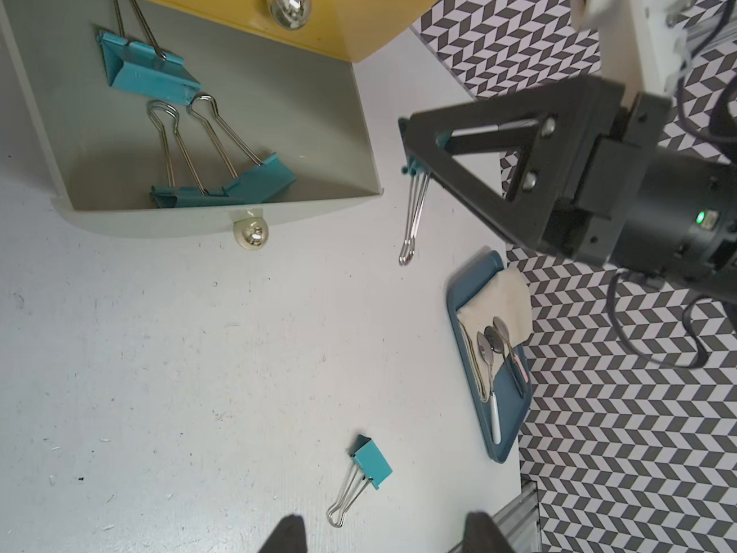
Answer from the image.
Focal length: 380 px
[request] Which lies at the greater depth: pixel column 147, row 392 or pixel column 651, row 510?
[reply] pixel column 651, row 510
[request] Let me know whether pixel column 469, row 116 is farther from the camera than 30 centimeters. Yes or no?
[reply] no
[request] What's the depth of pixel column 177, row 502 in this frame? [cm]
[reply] 25.1 centimeters
